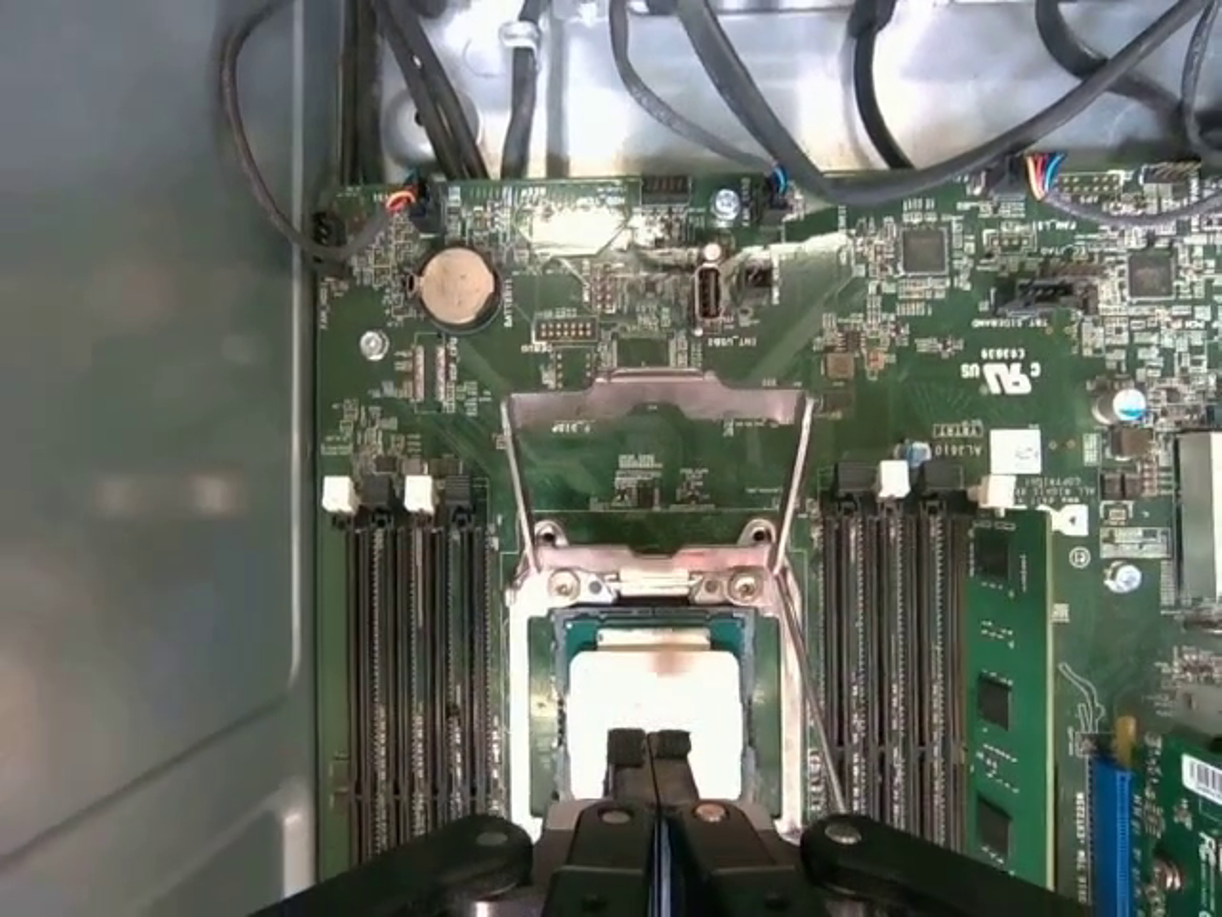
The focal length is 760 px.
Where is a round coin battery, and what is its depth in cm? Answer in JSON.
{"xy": [461, 287], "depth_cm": 19.7}
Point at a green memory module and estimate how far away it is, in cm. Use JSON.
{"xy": [997, 707], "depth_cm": 17.5}
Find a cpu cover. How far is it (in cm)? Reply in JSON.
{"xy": [659, 447], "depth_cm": 20.0}
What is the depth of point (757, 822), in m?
0.108
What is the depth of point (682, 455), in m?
0.199
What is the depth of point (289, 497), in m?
0.194
